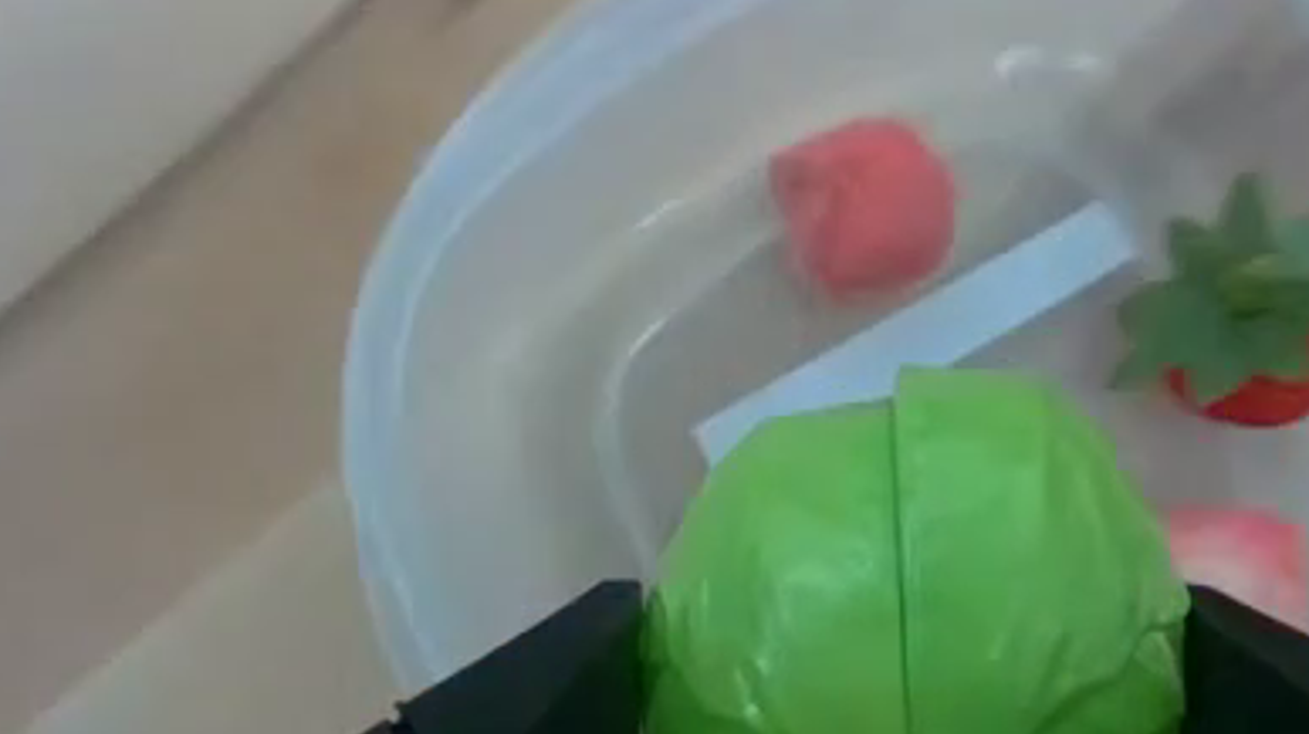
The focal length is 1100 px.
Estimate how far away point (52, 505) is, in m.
0.167
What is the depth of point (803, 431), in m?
0.100
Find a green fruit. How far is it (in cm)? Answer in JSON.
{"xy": [921, 600], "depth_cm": 8.9}
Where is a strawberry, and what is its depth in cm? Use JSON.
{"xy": [1239, 326], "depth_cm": 17.0}
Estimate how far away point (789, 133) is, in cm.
18.3
